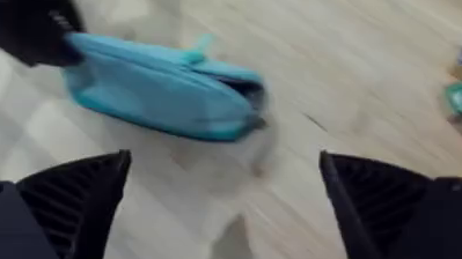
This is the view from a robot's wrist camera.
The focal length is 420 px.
- From the image, estimate how long the bag seen at x=176, y=91 really is.
- I'd guess 232mm.
- Guess how far the bag seen at x=176, y=91 is from the lens.
- Estimated at 425mm.
